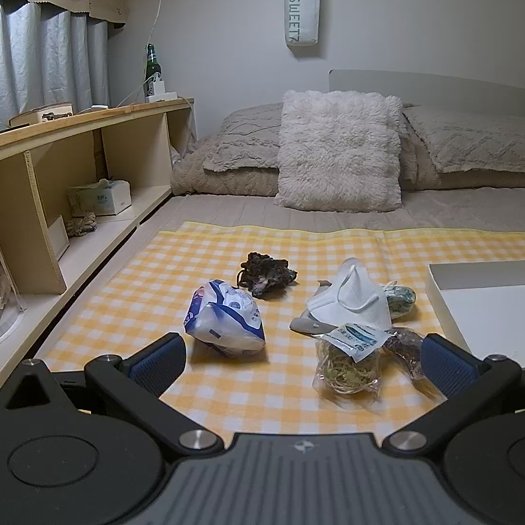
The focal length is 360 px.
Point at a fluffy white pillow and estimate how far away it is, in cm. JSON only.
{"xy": [340, 158], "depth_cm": 94.8}
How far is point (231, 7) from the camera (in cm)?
115.4
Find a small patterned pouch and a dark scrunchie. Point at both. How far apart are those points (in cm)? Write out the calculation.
Small patterned pouch: at (402, 299), depth ≈ 50.5 cm
Dark scrunchie: at (267, 275), depth ≈ 58.9 cm
Gap across the image ≈ 20.6 cm
Depth gap = 58.9 - 50.5 = 8.4 cm
Total distance = √(gap across the image² + depth gap²) = √(20.6² + 8.4²) = 22.2 cm
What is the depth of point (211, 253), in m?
0.72
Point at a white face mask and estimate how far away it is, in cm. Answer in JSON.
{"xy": [352, 299], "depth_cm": 52.5}
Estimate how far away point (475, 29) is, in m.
1.20
